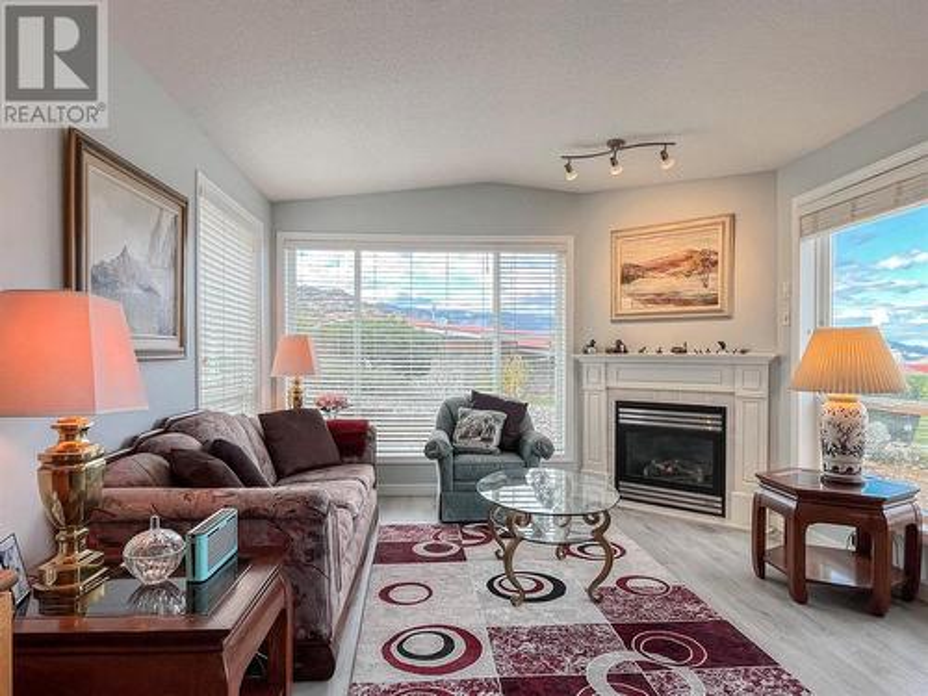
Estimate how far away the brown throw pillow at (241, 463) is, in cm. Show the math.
Endpoints: (213, 439), (266, 487)
Actual span: about 32.4 cm
Span in the image = sqrt((266 - 213)^2 + (487 - 439)^2) = 72 px
Focal length: about 550 px
Depth = focal length * actual span / span in the image = 550 * 32.4 / 72 = 247.5 cm
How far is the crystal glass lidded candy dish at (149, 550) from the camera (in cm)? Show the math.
Endpoints: (174, 530), (133, 577)
Actual span: about 17.4 cm
Span in the image = sqrt((174 - 133)^2 + (577 - 530)^2) = 62 px
Depth = focal length * actual span / span in the image = 550 * 17.4 / 62 = 154.4 cm
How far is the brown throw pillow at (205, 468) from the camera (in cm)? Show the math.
Endpoints: (167, 454), (243, 485)
Actual span: about 33.4 cm
Span in the image = sqrt((243 - 167)^2 + (485 - 454)^2) = 82 px
Depth = focal length * actual span / span in the image = 550 * 33.4 / 82 = 224.0 cm
